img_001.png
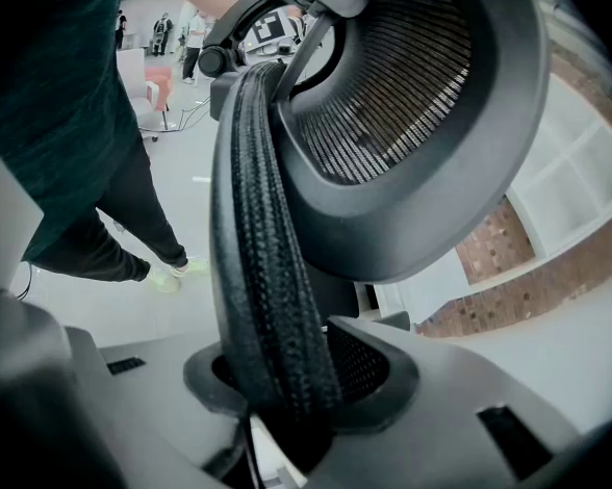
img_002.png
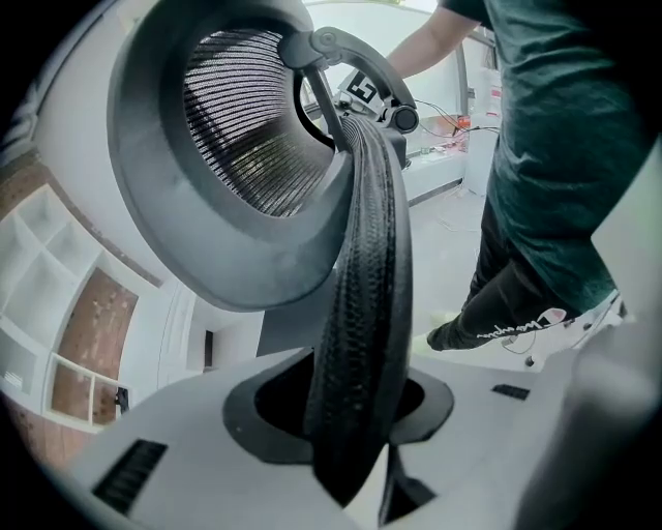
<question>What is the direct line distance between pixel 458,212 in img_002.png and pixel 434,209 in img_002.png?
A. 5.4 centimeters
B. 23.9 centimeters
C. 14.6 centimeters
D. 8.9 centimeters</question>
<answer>B</answer>
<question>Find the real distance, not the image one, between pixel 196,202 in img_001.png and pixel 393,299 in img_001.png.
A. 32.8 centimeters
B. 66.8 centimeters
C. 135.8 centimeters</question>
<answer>C</answer>
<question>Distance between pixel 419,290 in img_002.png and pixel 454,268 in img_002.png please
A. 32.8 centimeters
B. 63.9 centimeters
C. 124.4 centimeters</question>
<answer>A</answer>
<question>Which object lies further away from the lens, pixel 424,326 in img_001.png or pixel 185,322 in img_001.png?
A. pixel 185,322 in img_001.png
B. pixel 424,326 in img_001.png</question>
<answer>B</answer>
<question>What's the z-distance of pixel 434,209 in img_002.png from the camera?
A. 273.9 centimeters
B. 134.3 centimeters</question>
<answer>B</answer>
